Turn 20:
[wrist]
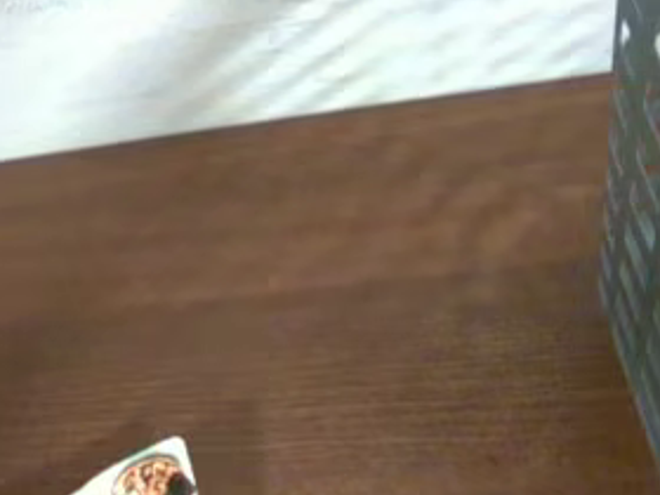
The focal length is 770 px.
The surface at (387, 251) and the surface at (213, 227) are 11.3 cm apart.
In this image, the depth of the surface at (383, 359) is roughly 41.3 cm.
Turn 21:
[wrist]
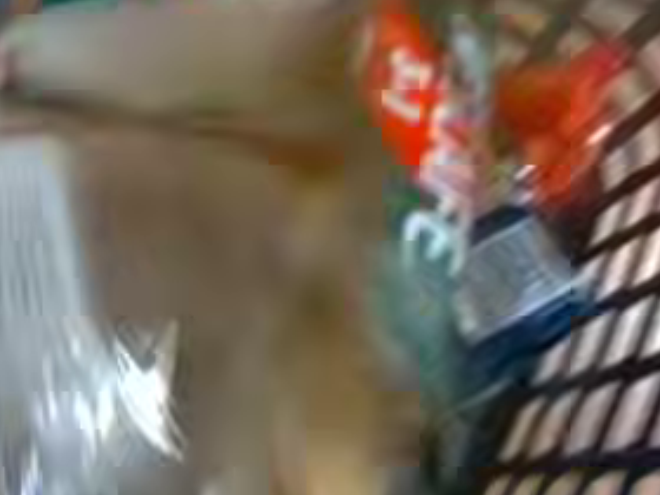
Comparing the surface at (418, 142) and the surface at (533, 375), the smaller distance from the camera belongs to the surface at (418, 142).
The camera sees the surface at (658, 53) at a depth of 31.8 cm.
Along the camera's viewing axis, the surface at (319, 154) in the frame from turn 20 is 51.6 cm out.
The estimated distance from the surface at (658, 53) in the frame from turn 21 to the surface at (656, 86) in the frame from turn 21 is 1.3 cm.
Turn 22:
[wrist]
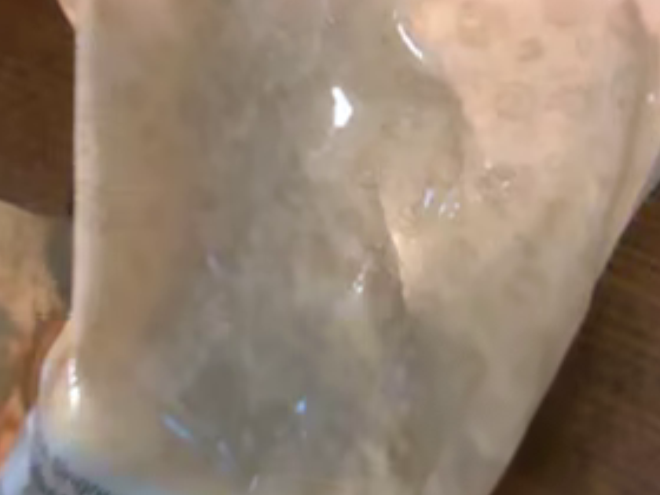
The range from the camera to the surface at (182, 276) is 10.2 cm.
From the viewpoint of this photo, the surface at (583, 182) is 11.4 cm away.
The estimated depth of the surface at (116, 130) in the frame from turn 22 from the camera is 10.3 cm.
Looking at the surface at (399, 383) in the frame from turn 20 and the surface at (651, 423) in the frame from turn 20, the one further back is the surface at (399, 383) in the frame from turn 20.
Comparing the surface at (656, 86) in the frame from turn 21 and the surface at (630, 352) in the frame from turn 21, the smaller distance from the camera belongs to the surface at (630, 352) in the frame from turn 21.
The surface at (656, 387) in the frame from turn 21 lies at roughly 22.1 cm from the camera.
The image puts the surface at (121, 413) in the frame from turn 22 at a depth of 9.8 cm.
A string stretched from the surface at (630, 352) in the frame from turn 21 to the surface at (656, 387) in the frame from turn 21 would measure 2.2 cm.
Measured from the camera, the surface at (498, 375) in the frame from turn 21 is 28.2 cm away.
